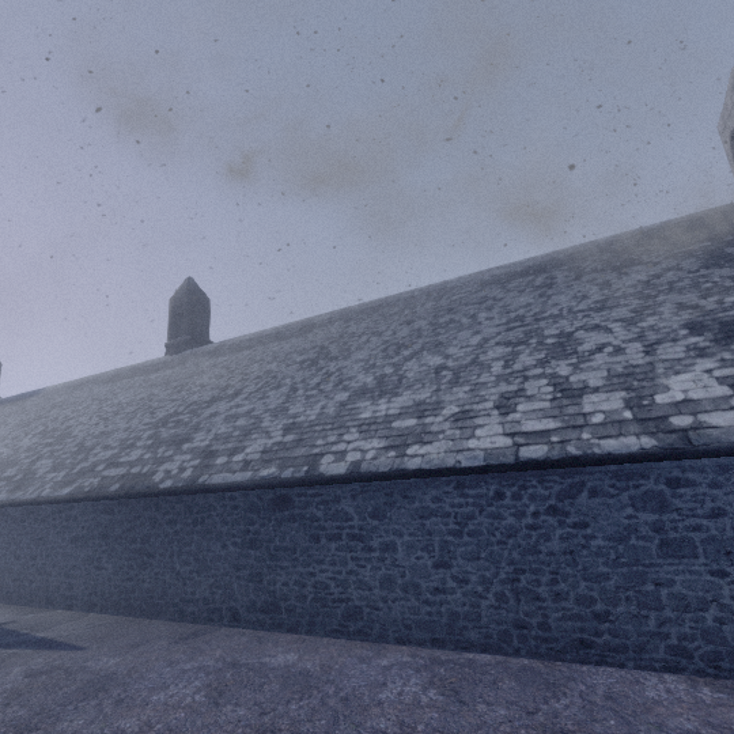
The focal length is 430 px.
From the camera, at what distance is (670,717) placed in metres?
4.89

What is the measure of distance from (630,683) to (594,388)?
4.26 m

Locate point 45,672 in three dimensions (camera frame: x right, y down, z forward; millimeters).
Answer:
(-5560, 5278, 7767)

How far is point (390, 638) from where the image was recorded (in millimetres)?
7621

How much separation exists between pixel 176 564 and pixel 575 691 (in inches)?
332

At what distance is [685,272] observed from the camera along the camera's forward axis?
9.61m

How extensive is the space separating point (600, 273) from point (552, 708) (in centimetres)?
955

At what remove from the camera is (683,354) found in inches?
295

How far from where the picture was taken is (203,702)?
244 inches

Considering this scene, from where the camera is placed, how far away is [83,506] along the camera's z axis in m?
12.2

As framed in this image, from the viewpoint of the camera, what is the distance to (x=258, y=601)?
9.00m

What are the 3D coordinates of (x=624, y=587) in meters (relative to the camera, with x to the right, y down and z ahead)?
(3.66, 3.13, 6.19)

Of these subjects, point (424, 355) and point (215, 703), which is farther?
point (424, 355)

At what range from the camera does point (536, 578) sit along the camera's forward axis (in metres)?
6.72

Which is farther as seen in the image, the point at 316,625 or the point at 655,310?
the point at 655,310

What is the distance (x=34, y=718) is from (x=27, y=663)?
8.76ft

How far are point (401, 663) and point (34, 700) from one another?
553 cm

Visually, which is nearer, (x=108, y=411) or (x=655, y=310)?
(x=655, y=310)

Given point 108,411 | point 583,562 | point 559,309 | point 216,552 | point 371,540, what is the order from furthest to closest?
point 108,411
point 559,309
point 216,552
point 371,540
point 583,562

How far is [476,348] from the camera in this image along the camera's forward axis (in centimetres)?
1039

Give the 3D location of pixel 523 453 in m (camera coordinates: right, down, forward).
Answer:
(2.54, 1.39, 7.01)

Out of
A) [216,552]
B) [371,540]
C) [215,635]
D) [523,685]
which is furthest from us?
[216,552]

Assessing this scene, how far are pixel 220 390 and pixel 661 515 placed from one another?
12.7 meters
